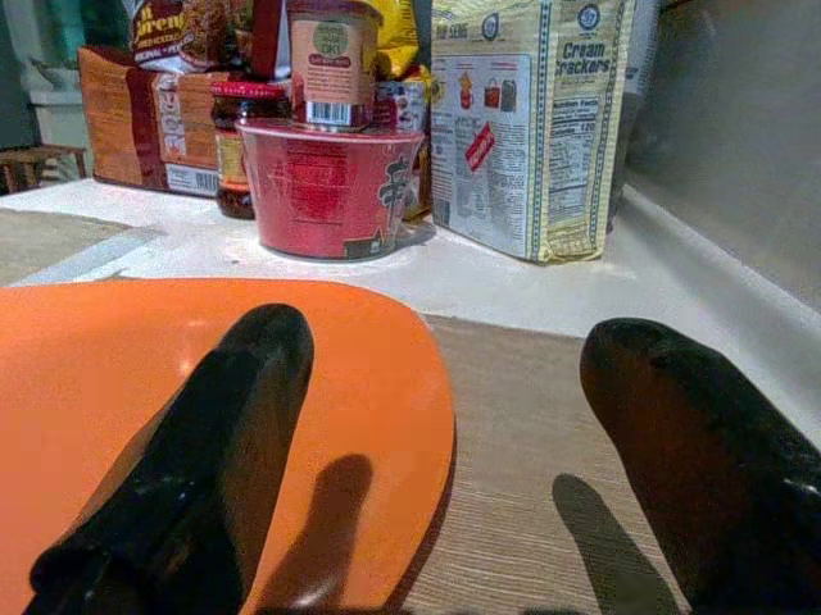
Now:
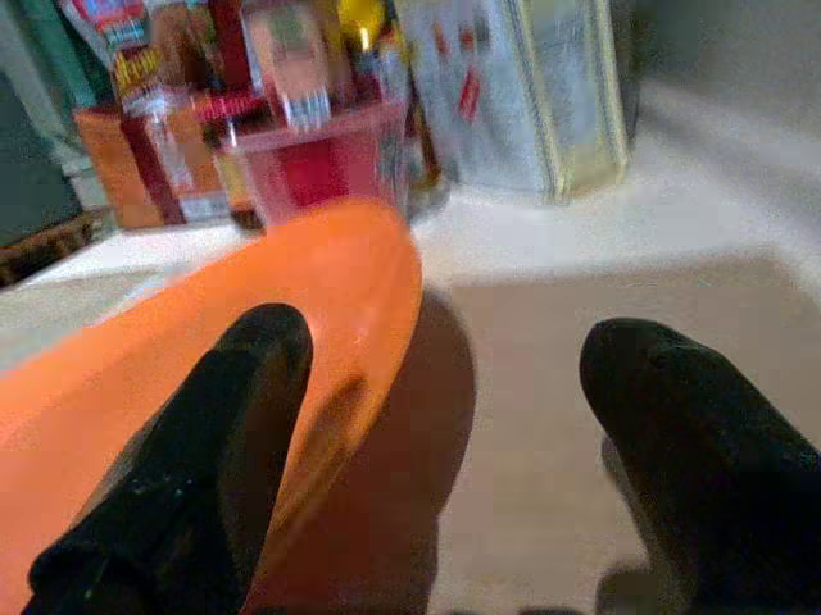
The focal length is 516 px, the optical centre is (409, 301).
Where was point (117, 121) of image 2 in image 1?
[125, 68]
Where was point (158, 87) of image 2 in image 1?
[177, 47]
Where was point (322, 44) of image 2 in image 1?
[358, 61]
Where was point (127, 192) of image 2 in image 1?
[112, 141]
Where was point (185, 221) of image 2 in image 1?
[166, 185]
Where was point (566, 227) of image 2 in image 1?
[541, 290]
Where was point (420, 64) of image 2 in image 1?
[440, 106]
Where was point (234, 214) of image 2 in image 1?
[221, 192]
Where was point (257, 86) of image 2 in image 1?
[279, 77]
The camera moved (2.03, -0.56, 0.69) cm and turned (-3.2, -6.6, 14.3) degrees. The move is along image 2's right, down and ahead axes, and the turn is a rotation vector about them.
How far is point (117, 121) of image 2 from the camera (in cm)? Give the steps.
Match in image 1: (125, 68)
Lens distortion: small
Without the rotation = (125, 68) rotated by (3.2, 6.6, -14.3) degrees = (143, 116)
Parallax in x = 143 - 117 = 26 px
Pixels from centre = 143 - 409 = -266 px
Depth = (focal length × move right - pixels from centre × move ahead) / parallax = (516 × 2.03 - (-266) × 0.69) / 26 = (1047.48 - (-183.54)) / 26 = 1231.02 / 26 = 47.3 cm
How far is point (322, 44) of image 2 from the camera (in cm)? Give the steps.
Match in image 1: (358, 61)
Lens distortion: small
Without the rotation = (358, 61) rotated by (3.2, 6.6, -14.3) degrees = (354, 41)
Parallax in x = 354 - 322 = 32 px
Pixels from centre = 354 - 409 = -55 px
Depth = (focal length × move right - pixels from centre × move ahead) / parallax = (516 × 2.03 - (-55) × 0.69) / 32 = (1047.48 - (-37.95)) / 32 = 1085.43 / 32 = 33.9 cm
